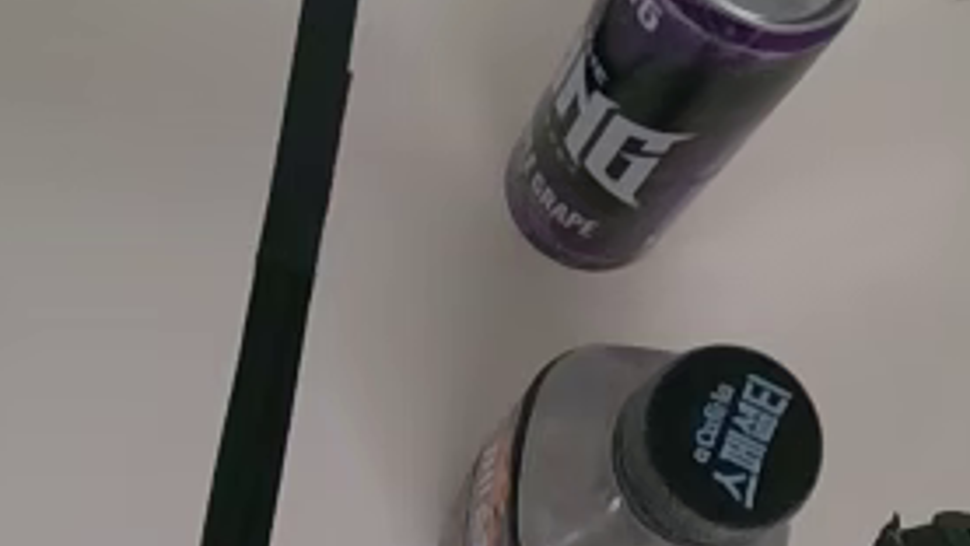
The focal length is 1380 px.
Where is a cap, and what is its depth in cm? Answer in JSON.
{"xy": [716, 446], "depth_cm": 27.2}
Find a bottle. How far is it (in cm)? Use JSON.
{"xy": [628, 498], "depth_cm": 27.9}
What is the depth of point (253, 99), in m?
0.45
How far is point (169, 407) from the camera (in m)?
0.42
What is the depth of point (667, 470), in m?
0.27
